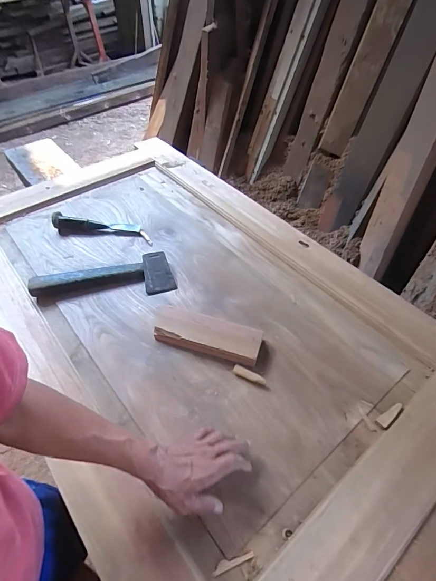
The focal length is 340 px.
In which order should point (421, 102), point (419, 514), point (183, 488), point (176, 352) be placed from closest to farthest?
point (183, 488) → point (419, 514) → point (176, 352) → point (421, 102)

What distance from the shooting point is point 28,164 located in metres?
1.20

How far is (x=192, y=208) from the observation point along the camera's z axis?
1064 mm

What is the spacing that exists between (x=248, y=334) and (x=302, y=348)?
12.9 centimetres

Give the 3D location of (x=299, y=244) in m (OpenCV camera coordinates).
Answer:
(0.227, -0.128, 0.957)

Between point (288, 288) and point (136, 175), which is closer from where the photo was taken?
point (288, 288)

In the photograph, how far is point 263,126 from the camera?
139.3 centimetres

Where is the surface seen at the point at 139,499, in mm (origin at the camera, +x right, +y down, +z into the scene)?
(-127, 338, 556)

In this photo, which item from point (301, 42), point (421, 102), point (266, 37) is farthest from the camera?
point (266, 37)

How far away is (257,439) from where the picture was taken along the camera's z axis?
24.17 inches

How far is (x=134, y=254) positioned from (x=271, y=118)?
2.755 feet

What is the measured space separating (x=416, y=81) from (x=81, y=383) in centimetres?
116.7

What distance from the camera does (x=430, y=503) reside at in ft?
1.80

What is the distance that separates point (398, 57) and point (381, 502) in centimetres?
115.3

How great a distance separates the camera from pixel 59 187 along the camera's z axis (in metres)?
1.07

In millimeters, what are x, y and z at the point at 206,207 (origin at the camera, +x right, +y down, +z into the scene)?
(-37, -260, 1074)

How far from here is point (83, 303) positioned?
0.81m

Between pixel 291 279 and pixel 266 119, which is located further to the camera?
pixel 266 119

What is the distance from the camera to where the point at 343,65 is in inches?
45.03

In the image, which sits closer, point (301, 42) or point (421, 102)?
point (421, 102)

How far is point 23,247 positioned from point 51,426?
0.66 meters

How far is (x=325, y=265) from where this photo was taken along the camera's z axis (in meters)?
0.91

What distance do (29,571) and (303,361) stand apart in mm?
557
